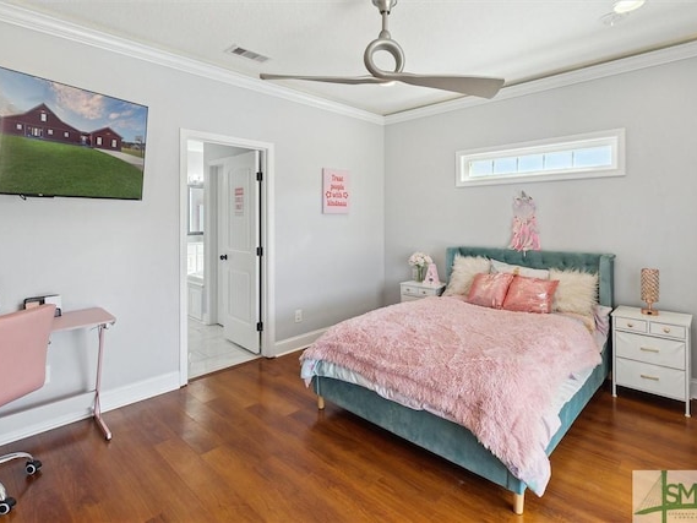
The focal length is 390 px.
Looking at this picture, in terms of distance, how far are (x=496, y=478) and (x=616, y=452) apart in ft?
3.25

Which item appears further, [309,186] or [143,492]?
[309,186]

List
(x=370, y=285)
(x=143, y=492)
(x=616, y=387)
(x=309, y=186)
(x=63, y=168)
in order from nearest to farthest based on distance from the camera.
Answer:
(x=143, y=492) → (x=63, y=168) → (x=616, y=387) → (x=309, y=186) → (x=370, y=285)

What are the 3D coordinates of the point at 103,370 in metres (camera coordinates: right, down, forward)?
(-1.84, 0.82, 3.03)

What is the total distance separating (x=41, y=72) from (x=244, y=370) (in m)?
2.78

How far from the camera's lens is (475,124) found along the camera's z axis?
423 centimetres

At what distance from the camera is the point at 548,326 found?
2.75 meters

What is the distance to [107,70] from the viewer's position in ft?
9.69

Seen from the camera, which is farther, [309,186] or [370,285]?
[370,285]

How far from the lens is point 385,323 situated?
2.88 metres

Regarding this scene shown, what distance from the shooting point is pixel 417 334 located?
2.63 metres

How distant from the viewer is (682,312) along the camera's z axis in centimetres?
299

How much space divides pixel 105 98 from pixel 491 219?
3542 millimetres

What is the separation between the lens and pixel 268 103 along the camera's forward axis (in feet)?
12.9

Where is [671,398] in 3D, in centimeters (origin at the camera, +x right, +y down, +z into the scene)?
(245, 104, 284)

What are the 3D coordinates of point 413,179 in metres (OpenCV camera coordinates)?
(0.83, -1.03, 4.88)

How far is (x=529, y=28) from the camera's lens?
272 cm

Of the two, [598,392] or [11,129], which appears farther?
[598,392]

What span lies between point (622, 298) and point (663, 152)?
1242 millimetres

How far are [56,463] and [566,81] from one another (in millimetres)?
4836

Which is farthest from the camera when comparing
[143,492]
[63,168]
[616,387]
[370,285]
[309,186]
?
[370,285]

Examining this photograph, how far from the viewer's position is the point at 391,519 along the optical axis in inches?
73.8

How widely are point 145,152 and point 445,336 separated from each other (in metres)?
2.60
